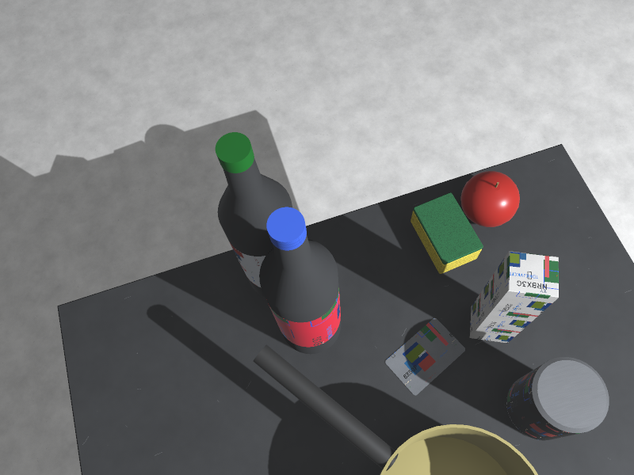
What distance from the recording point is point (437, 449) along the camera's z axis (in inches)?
25.35

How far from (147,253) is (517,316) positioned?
1.076 m

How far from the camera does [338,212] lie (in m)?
1.467

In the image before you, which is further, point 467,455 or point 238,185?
point 467,455

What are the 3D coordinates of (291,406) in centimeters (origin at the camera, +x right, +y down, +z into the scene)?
(-3.1, 20.2, 67.6)

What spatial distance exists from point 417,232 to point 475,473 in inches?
11.79

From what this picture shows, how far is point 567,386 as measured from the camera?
562mm

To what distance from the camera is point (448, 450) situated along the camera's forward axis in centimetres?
64.3

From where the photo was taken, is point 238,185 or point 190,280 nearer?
point 238,185

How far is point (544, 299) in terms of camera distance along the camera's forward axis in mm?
531

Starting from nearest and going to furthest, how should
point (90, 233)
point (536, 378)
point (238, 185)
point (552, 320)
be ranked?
point (238, 185), point (536, 378), point (552, 320), point (90, 233)

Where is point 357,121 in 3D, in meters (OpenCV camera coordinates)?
(0.114, -0.323, 1.576)

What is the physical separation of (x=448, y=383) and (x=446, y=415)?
0.037 m

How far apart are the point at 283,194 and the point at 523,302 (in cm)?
25.6

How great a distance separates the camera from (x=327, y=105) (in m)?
1.603

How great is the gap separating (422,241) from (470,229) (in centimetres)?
6.4

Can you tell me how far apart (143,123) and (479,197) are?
46.38 inches

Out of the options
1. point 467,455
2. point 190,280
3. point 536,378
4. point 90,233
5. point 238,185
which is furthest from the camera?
point 90,233

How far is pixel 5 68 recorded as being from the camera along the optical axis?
1.723m

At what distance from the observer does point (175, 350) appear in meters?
0.711

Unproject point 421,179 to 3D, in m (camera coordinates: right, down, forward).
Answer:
(0.275, -0.154, 1.492)

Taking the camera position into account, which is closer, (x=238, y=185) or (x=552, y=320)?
(x=238, y=185)

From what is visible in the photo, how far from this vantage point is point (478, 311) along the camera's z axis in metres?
0.660
